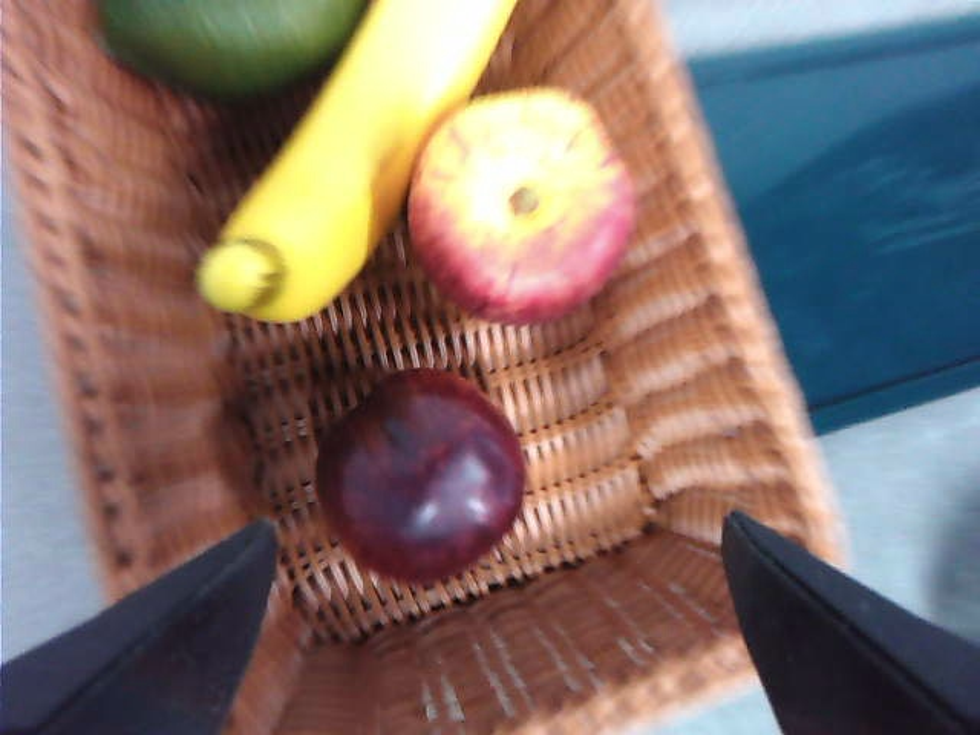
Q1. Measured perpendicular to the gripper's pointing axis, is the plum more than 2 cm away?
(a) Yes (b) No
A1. (a) Yes

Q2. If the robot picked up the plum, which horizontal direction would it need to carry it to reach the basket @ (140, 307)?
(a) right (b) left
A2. (b) left

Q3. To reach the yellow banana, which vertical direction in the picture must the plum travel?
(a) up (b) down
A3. (a) up

